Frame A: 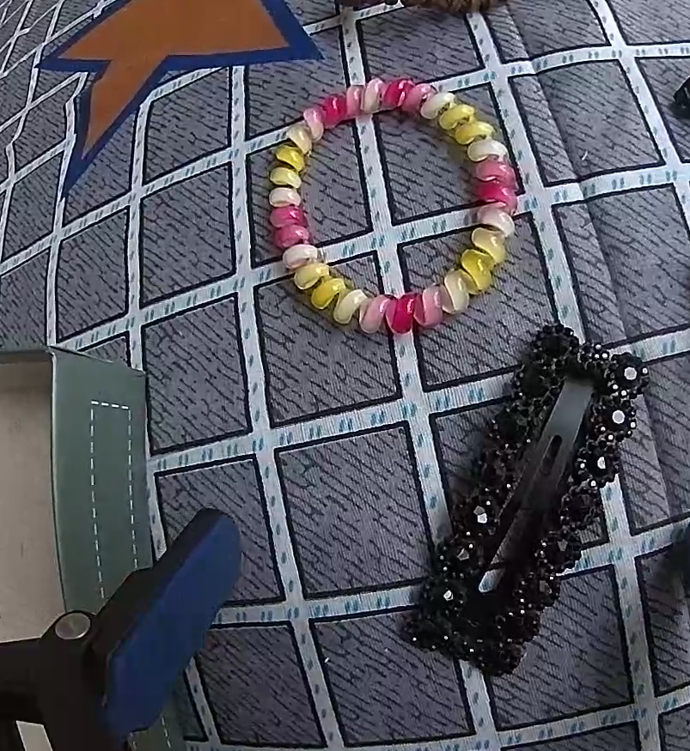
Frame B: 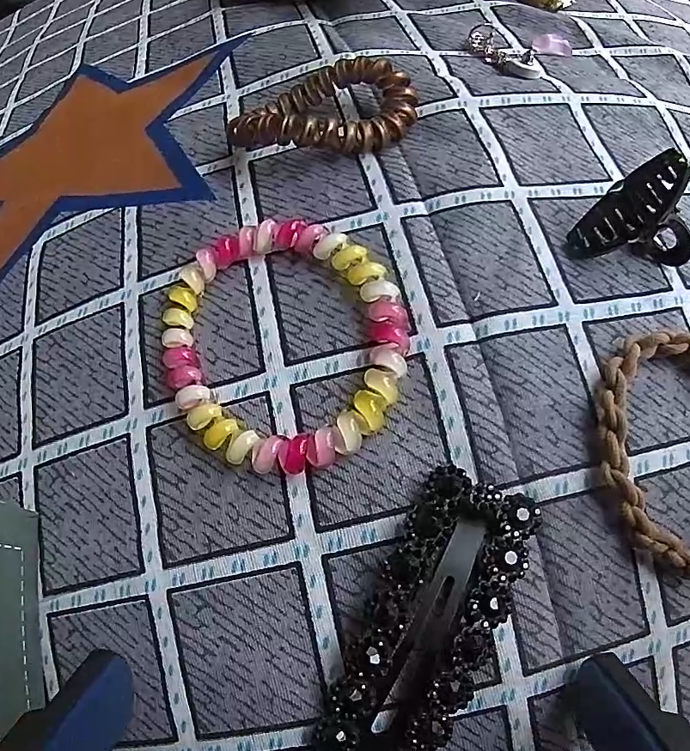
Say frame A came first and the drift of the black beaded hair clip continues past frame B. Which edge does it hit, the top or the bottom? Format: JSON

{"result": "the bottom"}

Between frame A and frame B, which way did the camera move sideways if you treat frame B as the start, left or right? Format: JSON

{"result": "left"}

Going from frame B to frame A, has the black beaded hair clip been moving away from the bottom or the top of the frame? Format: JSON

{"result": "the bottom"}

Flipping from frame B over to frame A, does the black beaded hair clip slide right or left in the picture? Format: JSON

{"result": "right"}

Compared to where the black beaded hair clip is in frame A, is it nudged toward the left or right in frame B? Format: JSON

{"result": "left"}

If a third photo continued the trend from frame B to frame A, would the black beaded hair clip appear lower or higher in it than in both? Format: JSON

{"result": "higher"}

